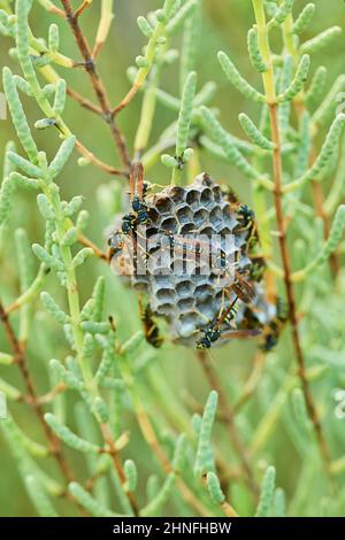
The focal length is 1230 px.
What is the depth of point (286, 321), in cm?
38.4
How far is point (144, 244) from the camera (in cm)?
33.3
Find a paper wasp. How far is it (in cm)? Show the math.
Pixel: (274, 328)
Opposite edges: (265, 351), (284, 303)
Span in the image = sqrt((284 - 265)**2 + (351 - 303)**2) = 52 px
Real span ~ 1.6 cm
Depth = focal length * real span / span in the image = 1230 * 1.6 / 52 = 37.8 cm
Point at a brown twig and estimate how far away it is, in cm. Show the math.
Pixel: (289, 286)
Opposite edges: (268, 107), (327, 469)
Span in the image = sqrt((327 - 268)**2 + (469 - 107)**2) = 367 px
Real span ~ 10.8 cm
Depth = focal length * real span / span in the image = 1230 * 10.8 / 367 = 36.2 cm
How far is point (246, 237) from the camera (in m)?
0.35
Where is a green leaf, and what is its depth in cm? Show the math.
Pixel: (206, 436)
Opposite edges: (198, 477), (213, 391)
Span in the image = sqrt((213 - 198)**2 + (477 - 391)**2) = 87 px
Real span ~ 2.3 cm
Depth = focal length * real span / span in the image = 1230 * 2.3 / 87 = 32.5 cm
